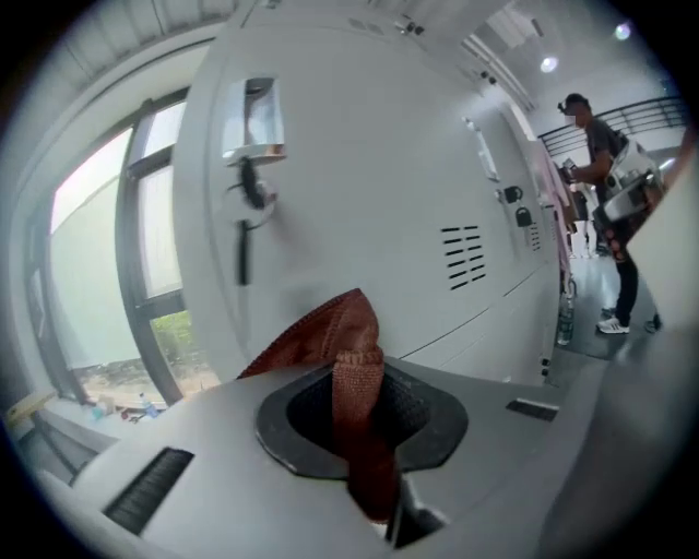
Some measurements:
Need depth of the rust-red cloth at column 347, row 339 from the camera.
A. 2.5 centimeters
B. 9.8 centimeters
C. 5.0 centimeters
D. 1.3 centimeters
B
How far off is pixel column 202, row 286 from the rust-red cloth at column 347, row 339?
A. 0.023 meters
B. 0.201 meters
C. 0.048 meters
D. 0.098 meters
D
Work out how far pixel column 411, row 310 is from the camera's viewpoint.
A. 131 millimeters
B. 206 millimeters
A
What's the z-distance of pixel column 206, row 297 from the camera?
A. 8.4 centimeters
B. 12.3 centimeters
A
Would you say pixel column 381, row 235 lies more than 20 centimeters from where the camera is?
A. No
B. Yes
A
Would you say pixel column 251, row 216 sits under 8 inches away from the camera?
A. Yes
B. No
A
